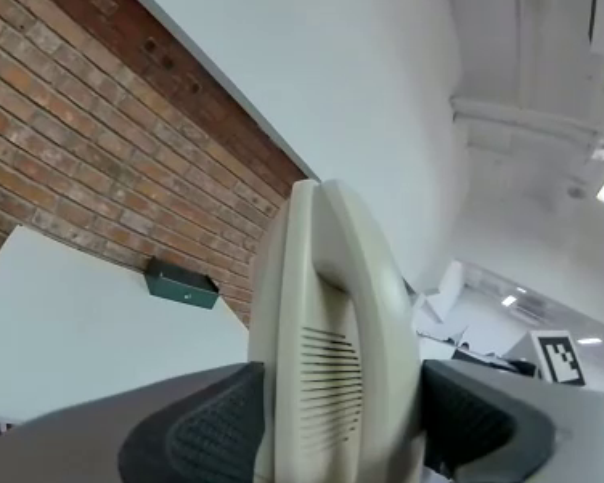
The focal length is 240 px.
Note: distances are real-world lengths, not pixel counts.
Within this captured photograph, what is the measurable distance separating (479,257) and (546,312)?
10.670ft

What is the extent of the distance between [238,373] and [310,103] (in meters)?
0.959

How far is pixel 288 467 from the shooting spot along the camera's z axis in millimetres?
68

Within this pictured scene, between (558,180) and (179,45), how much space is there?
10.799ft

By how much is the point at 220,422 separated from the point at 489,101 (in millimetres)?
2292

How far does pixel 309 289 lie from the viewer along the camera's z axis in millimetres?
90

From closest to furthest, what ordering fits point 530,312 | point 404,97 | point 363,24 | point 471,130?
point 363,24 < point 404,97 < point 471,130 < point 530,312

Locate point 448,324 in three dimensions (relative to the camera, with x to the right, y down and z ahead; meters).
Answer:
(3.539, 2.078, 5.065)

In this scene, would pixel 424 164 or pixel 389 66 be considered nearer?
pixel 389 66

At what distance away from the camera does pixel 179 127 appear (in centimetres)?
73.9

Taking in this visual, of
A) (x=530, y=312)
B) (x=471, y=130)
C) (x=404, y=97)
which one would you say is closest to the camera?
(x=404, y=97)

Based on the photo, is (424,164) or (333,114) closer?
(333,114)

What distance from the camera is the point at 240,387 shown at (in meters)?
0.069

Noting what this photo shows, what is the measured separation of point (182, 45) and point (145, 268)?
75.2 centimetres

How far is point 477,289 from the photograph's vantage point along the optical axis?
15.818 ft

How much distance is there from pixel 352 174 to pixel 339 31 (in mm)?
638

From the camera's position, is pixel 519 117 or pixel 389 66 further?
pixel 519 117

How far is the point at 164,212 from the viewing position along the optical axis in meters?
0.812

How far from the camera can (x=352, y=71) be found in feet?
2.953

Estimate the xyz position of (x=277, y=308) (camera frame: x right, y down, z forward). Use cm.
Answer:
(-1.0, 2.6, 9.3)

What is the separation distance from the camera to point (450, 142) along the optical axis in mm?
1850

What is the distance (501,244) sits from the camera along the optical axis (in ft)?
8.264

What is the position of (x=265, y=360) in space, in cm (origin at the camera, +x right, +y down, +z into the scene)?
(-1.5, 4.5, 8.8)
